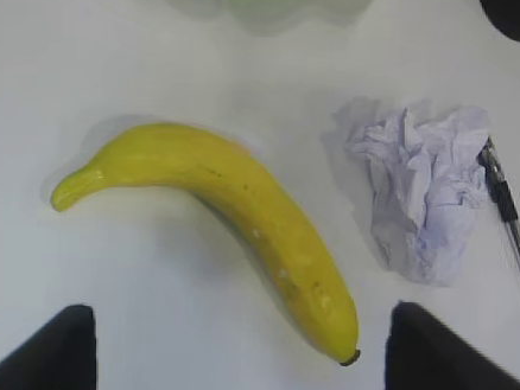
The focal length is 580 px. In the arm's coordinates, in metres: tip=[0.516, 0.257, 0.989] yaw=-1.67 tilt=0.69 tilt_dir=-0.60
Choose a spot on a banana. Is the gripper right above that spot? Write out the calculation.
Banana: pixel (243, 217)
Where the gripper would land: (92, 335)
Offset right in the picture ≈ 0.074 m
Offset up in the picture ≈ 0.064 m
Picture right, in the arm's axes = (cos(yaw), sin(yaw)) = (cos(-1.67), sin(-1.67)) = (-0.099, -0.995)
Picture up, in the arm's axes = (-sin(yaw), cos(yaw)) = (0.995, -0.099)
Move = offset right × picture right + offset up × picture up = 0.074 × (-0.099, -0.995) + 0.064 × (0.995, -0.099) = (0.056, -0.080) m
New position = tip + move = (0.516, 0.257) + (0.056, -0.080) = (0.572, 0.177) m
Distance to move = √(0.056² + (-0.080)²) = 0.098 m
Lined up (within 0.02 m)? 0.098 ≥ 0.02, so no
